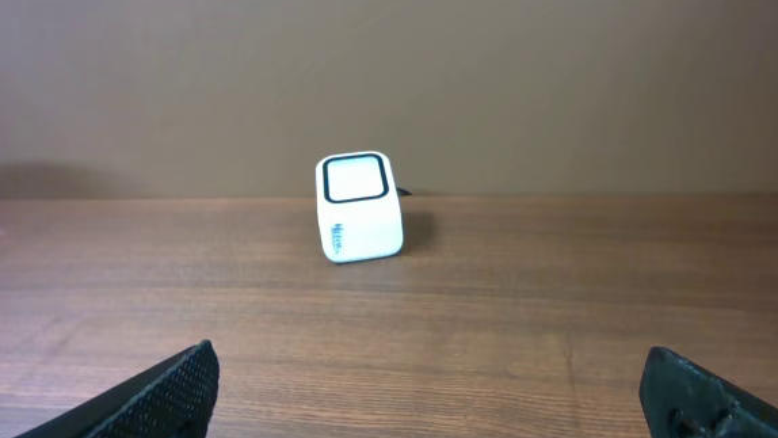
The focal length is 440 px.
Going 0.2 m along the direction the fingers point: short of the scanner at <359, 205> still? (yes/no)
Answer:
yes
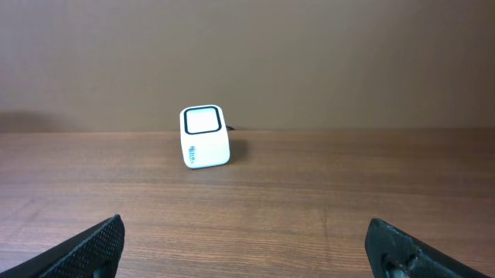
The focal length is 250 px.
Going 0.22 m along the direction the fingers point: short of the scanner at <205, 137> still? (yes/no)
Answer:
yes
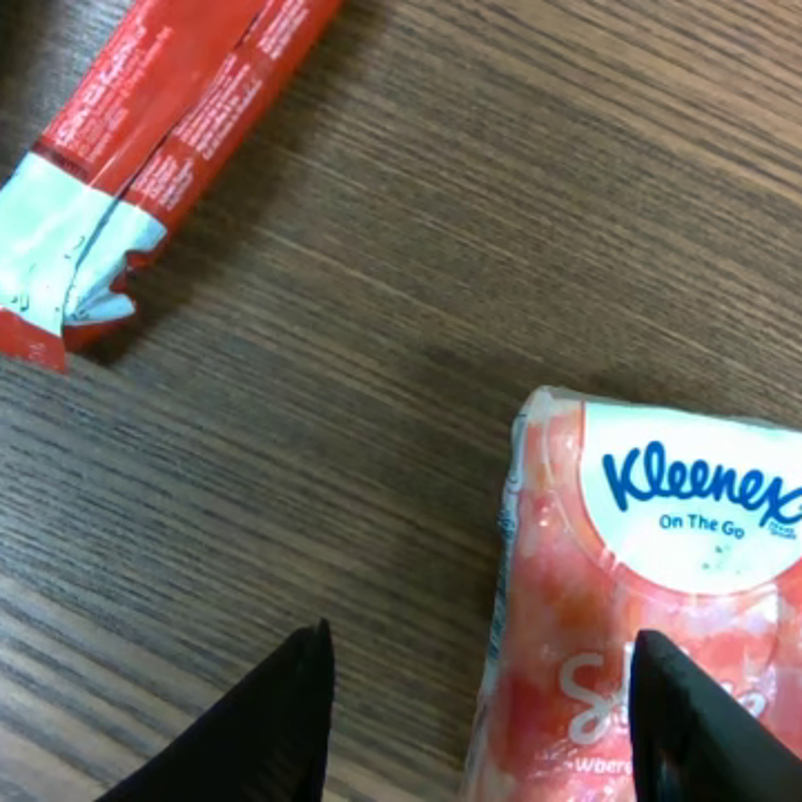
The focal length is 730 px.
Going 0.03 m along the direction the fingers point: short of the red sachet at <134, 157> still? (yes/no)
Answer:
yes
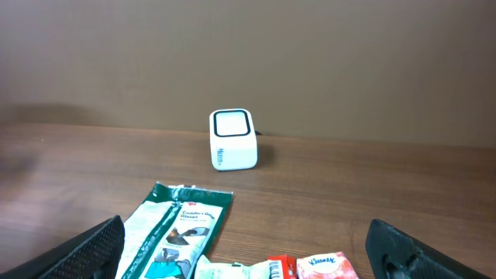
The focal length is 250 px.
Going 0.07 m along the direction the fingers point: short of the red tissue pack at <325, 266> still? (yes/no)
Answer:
yes
